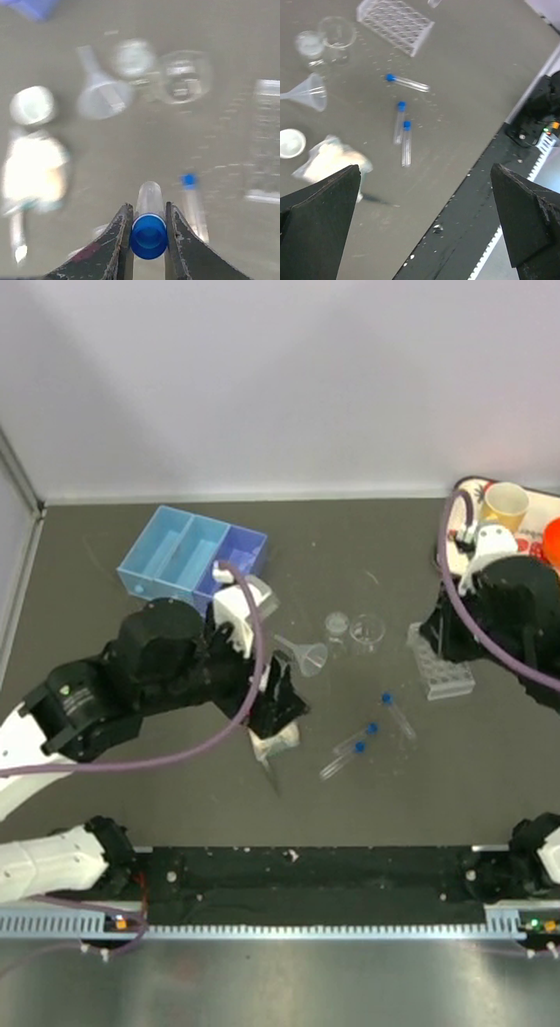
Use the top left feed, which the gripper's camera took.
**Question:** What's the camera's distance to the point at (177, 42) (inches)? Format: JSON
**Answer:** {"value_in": 17.4}

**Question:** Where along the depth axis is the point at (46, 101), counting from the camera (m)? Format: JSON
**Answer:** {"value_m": 0.433}

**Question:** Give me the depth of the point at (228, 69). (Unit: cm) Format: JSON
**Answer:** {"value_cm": 41.8}

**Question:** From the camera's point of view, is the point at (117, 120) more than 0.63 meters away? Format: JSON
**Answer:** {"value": false}

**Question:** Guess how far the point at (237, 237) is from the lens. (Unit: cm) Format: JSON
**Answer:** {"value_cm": 38.0}

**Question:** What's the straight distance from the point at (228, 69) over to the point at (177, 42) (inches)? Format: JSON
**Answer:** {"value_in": 2.9}

